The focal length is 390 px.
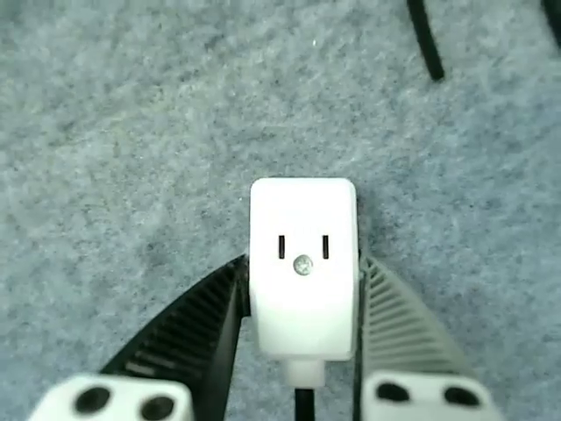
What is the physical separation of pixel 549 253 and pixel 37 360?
194 millimetres

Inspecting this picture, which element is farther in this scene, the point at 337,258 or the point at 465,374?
the point at 337,258

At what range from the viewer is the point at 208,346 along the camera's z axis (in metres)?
0.09

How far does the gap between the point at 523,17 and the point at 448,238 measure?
2.57 inches

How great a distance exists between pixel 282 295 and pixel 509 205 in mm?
76

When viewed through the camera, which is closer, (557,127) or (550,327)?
(557,127)

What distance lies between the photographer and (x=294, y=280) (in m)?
0.12

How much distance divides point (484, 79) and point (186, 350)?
102 millimetres

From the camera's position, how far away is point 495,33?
10.2 cm

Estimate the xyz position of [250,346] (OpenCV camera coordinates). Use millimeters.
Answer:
(-12, 52, 153)

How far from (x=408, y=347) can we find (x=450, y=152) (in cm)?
5.9

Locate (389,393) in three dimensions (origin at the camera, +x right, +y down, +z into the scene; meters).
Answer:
(0.021, 0.035, 0.076)

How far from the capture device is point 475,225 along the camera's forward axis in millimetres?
127

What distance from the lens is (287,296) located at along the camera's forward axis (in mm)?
118

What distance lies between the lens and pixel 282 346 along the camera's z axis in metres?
0.12

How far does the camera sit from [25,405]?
0.17 metres

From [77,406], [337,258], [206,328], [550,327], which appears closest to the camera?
[77,406]

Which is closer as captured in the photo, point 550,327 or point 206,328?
point 206,328

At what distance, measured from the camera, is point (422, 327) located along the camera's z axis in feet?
0.31

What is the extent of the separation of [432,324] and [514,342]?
76 mm

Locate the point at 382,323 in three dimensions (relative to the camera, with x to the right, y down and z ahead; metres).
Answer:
(0.025, 0.028, 0.097)

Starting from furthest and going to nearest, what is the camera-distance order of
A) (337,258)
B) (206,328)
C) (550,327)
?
(550,327)
(337,258)
(206,328)

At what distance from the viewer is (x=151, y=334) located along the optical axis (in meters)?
0.09
